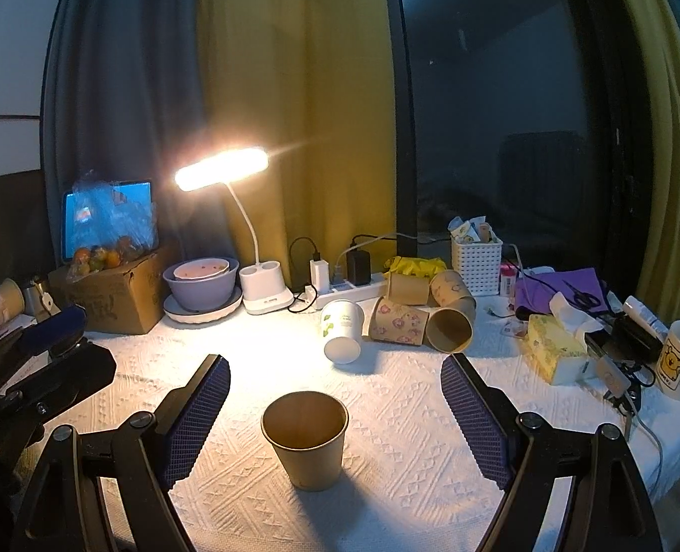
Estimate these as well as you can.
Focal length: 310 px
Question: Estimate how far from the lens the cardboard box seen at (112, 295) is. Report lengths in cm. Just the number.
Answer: 46.5

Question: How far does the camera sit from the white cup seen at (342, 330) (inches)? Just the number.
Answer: 16.9

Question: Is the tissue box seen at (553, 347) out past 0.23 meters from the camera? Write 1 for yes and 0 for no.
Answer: 1

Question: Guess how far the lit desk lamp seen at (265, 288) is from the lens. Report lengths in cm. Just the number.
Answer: 63.7

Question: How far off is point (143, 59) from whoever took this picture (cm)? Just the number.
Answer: 46.6

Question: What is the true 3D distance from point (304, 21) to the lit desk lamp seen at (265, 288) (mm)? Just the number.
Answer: 576

